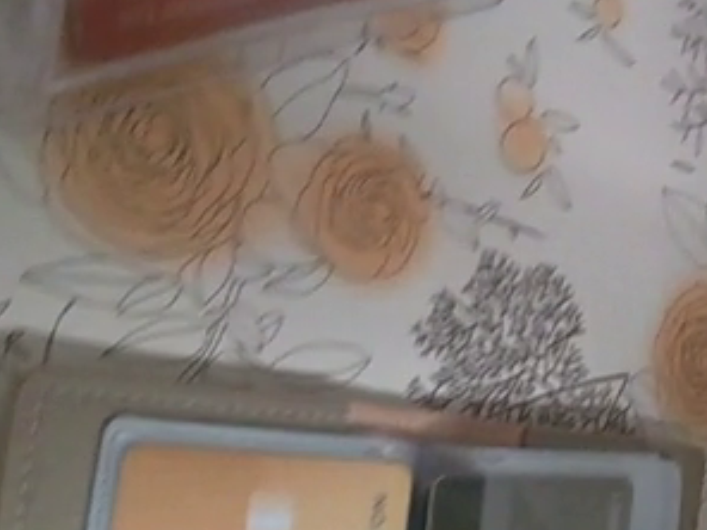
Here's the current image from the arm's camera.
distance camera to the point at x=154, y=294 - 15.3 cm
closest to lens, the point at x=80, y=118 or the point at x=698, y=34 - the point at x=80, y=118
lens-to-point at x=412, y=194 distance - 18.2 cm
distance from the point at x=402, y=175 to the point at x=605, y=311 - 6.2 cm
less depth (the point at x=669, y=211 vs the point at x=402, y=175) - the point at x=402, y=175
